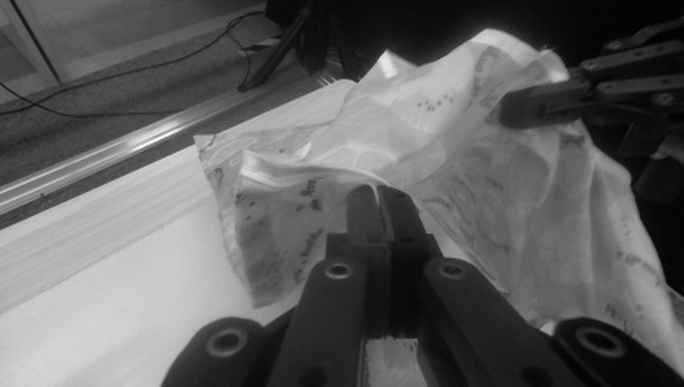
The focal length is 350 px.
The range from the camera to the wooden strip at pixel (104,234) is 39.3 cm.
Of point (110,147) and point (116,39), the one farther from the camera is point (116,39).
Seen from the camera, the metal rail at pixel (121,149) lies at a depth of 118.5 cm.
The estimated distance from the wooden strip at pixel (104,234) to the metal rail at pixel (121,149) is 94.7 cm.
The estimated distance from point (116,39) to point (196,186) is 139.5 cm.
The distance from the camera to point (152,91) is 134.6 cm.
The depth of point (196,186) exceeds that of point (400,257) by 37.3 cm.
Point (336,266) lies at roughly 7.3 cm from the camera.
